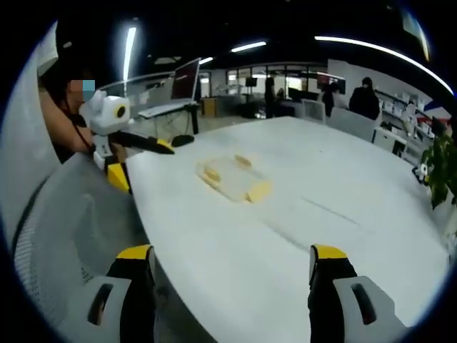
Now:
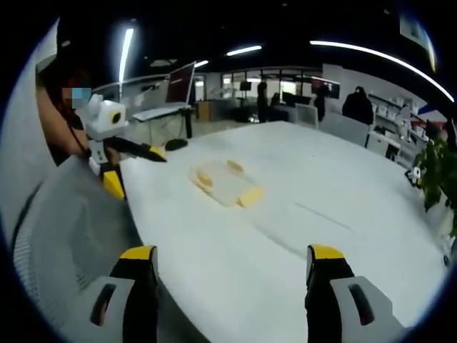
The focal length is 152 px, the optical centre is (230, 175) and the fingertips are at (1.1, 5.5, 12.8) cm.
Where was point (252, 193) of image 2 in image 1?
[260, 188]
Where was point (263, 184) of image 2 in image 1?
[271, 179]
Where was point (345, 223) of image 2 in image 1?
[353, 218]
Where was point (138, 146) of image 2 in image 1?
[145, 139]
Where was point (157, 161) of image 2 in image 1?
[164, 153]
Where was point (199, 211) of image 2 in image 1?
[207, 207]
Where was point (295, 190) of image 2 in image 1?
[303, 185]
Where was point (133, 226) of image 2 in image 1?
[139, 222]
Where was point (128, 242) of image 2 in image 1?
[134, 239]
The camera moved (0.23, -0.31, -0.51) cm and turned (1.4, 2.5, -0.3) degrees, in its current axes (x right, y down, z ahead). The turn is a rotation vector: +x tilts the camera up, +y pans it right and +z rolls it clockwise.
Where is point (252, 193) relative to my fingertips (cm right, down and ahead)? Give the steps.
Match in image 1: (260, 188)
Lens distortion: small
Corrected for the turn = (260, 188) rotated by (-1.4, -2.5, 0.3) degrees = (253, 192)
Parallax in x = 253 - 252 = 1 px, too small to triangulate
Estimated depth: about 32.2 cm
Right of the camera = (x - centre x) * depth / focal length = (252 - 230) * 32.2 / 152 = 4.7 cm
Down from the camera = (y - centre y) * depth / focal length = (193 - 175) * 32.2 / 152 = 3.8 cm
Offset = (right, down, depth) - fingertips = (4.7, 3.8, 32.2) - (1.1, 5.5, 12.8) = (3.6, -1.7, 19.4) cm
If I closed now, would that point be between the fingertips? no
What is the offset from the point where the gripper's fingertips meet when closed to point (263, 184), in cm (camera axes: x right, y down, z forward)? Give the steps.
Match in image 1: (271, 179)
Lens distortion: small
Corrected for the turn = (271, 179) rotated by (-1.4, -2.5, 0.3) degrees = (264, 183)
Parallax in x = 264 - 263 = 1 px, too small to triangulate
Estimated depth: about 35.8 cm
Right of the camera: about 7.9 cm
Down from the camera: about 2.2 cm
Offset = (right, down, depth) - fingertips = (7.9, 2.2, 35.8) - (1.1, 5.5, 12.8) = (6.8, -3.3, 23.0) cm
If I closed now, would that point be between the fingertips? no
